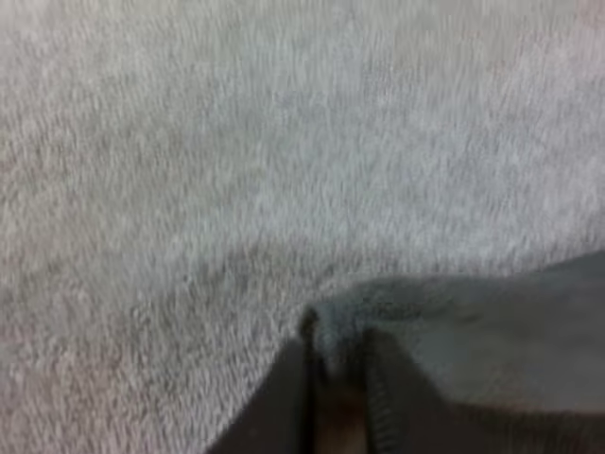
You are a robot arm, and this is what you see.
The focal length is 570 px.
| the point at 514,16 or the point at 71,305 in front | The point at 71,305 |
| camera range to the point at 53,302 | 19 centimeters |
| the point at 187,181 camera depth | 20 centimeters |
| sensor-to-point at 263,137 distance | 21 centimeters |
